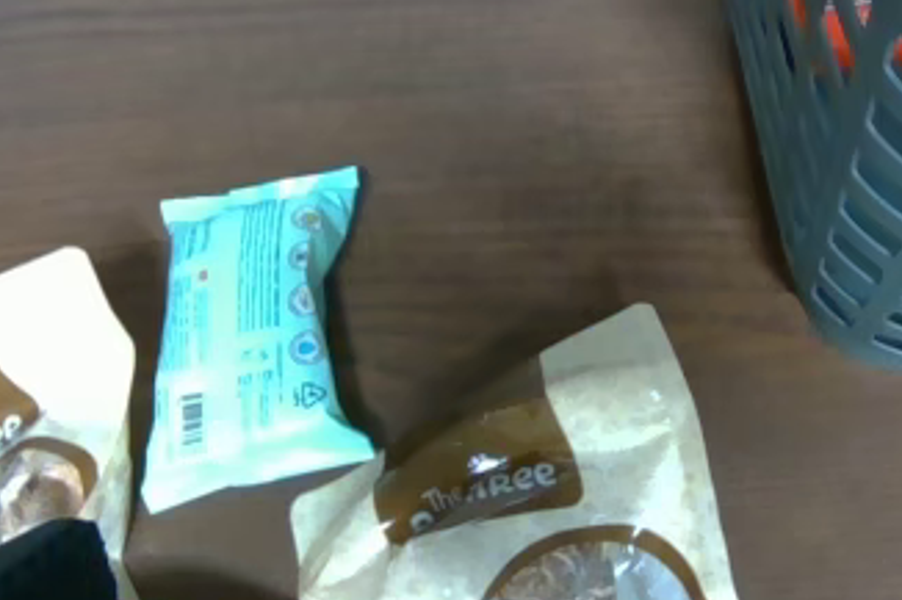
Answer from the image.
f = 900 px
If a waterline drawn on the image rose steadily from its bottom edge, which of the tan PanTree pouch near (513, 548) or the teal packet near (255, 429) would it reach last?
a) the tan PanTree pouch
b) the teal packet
b)
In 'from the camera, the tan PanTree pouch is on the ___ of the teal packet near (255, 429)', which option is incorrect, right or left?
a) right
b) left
b)
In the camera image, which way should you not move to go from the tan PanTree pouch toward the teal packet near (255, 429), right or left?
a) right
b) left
a)
